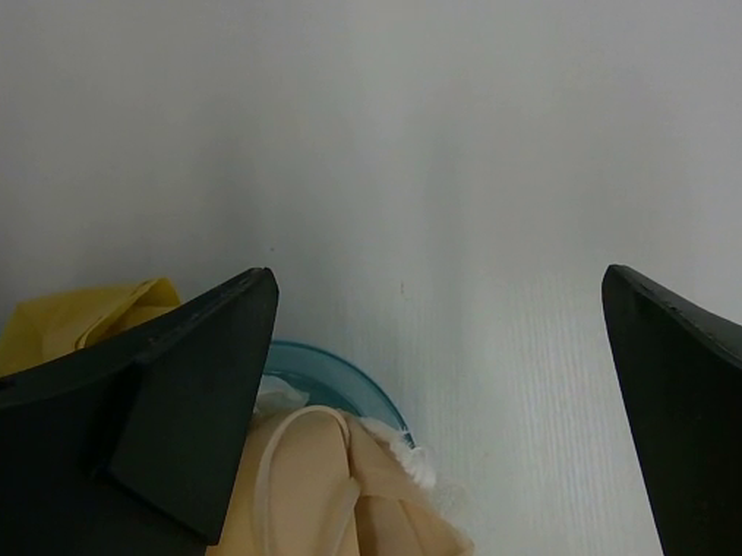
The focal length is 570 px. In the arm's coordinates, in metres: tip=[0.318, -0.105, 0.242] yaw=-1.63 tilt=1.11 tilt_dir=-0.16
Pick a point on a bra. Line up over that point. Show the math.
Bra: at (87, 313)
Spot straight below the gripper: (372, 318)
Error right in the picture: about -0.125 m
Error up in the picture: about -0.003 m
Picture right, in the arm's axes = (cos(yaw), sin(yaw)) = (cos(-1.63), sin(-1.63)) = (-0.059, -0.998)
Picture up, in the arm's axes = (-sin(yaw), cos(yaw)) = (0.998, -0.059)
Move = error right * picture right + error up * picture up = -0.125 * (-0.059, -0.998) + (-0.003) * (0.998, -0.059) = (0.004, 0.125) m
New position = tip + move = (0.318, -0.105) + (0.004, 0.125) = (0.322, 0.020) m
Distance to move = sqrt(0.004^2 + 0.125^2) = 0.125 m
Lined up before the move (within 0.02 m)? 0.125 >= 0.02, so no
